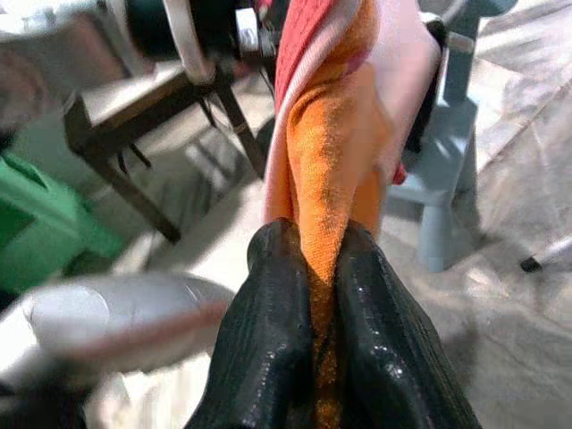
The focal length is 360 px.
Question: Estimate the distance from the camera to the surface at (158, 227). In millimeters, please. Roughly is fine. Just the number.
Answer: 1093

Question: Give me the depth of the surface at (298, 166). In millimeters, please. Roughly is fine. Just the number.
Answer: 88

Question: What is the depth value of the surface at (278, 161)? In millimeters, please. Roughly is fine. Just the number.
Answer: 97

Question: Tell me whether the surface at (57, 391) is closer to the camera than the surface at (425, 323).
Answer: no

Question: What's the depth of the surface at (299, 230) in this frame? In millimeters, please. Roughly is fine. Just the number.
Answer: 80

Question: What's the depth to the surface at (319, 335)? In millimeters, please. Roughly is fine. Just the number.
Answer: 67

Question: Distance of the surface at (299, 230) relative to the surface at (57, 391)? In millimeters, please. Roughly is fine. Just the number.
Answer: 284

